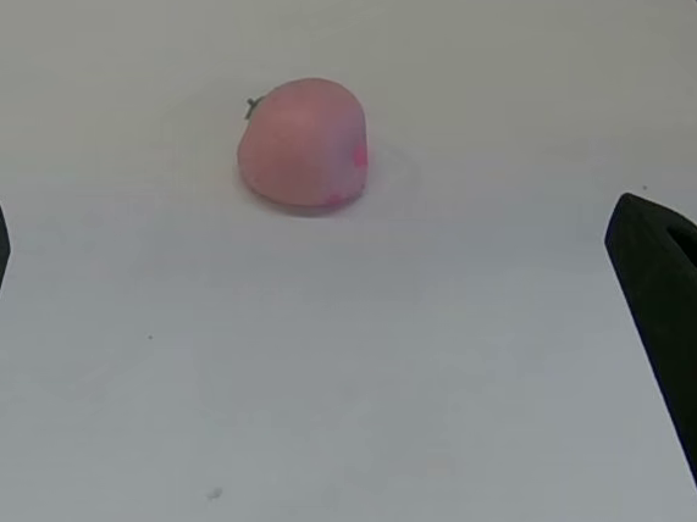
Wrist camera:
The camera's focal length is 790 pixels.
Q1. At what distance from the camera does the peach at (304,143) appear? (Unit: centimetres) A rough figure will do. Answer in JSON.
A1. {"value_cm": 34}

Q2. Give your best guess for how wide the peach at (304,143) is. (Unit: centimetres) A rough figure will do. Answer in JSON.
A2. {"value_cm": 6}

